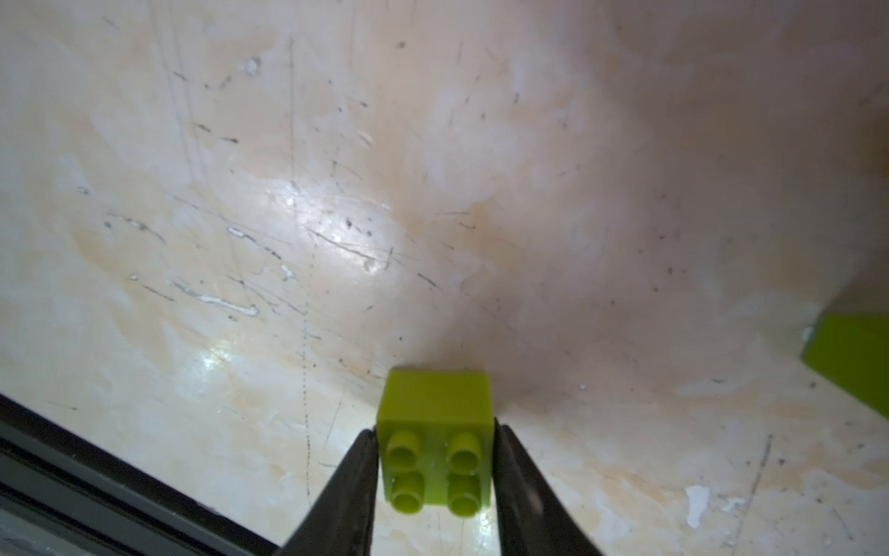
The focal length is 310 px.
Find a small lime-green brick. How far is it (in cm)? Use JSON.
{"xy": [436, 413], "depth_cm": 8.5}
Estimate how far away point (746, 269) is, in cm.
8.1
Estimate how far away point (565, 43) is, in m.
0.068
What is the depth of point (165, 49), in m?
0.075
